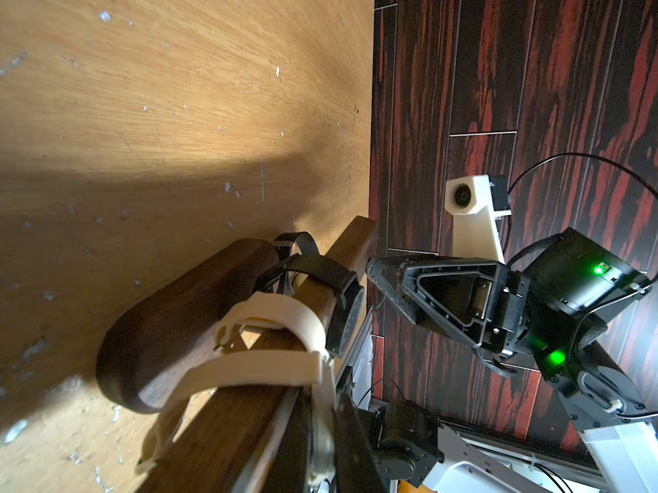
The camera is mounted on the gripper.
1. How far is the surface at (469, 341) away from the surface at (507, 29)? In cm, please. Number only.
54.0
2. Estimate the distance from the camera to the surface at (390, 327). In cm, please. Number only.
69.8
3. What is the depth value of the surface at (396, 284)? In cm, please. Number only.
23.4
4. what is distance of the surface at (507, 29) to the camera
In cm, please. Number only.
49.1
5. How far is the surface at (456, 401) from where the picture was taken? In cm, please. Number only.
68.8
